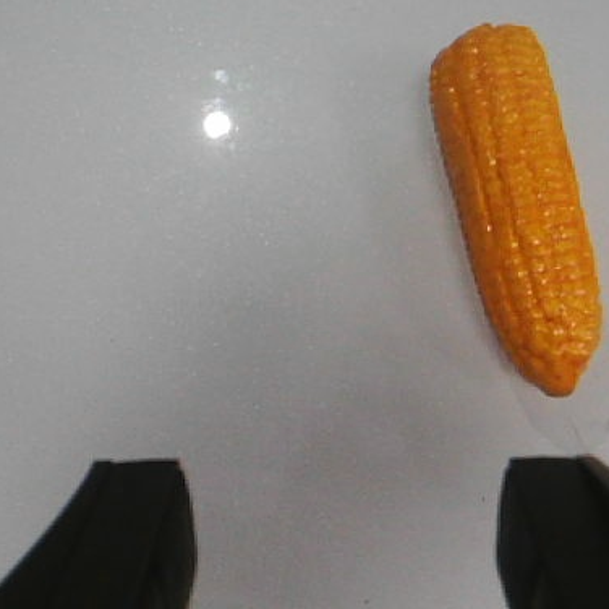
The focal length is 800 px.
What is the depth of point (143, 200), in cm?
32.7
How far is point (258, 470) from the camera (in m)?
0.29
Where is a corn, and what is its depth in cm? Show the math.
Location: (494, 101)
Edge pixels: (475, 28), (565, 395)
Size in the image = sqrt((565 - 475)^2 + (395 - 28)^2) = 378 px
Physical size: about 13.5 cm
Depth = focal length * physical size / size in the image = 800 * 13.5 / 378 = 28.6 cm
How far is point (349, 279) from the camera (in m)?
0.31
